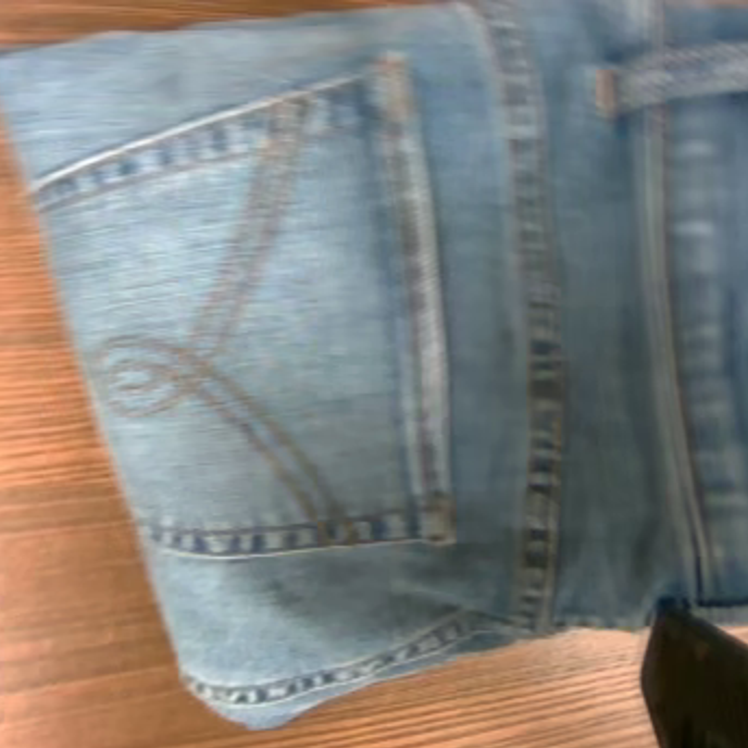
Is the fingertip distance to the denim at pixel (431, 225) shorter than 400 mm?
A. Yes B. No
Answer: A
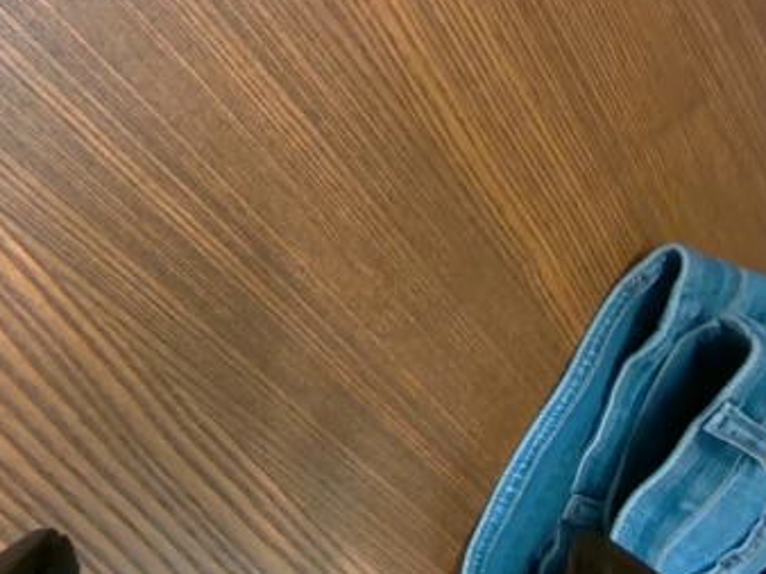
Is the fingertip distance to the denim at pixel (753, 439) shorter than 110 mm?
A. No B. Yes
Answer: A
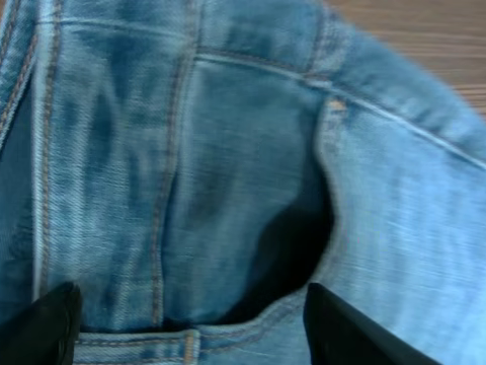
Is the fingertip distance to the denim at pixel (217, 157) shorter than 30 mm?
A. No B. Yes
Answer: A
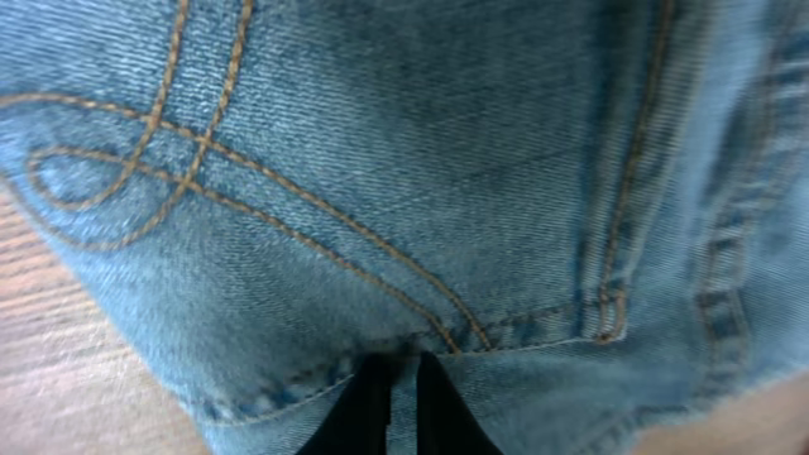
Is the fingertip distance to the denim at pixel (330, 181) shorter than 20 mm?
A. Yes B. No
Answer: B
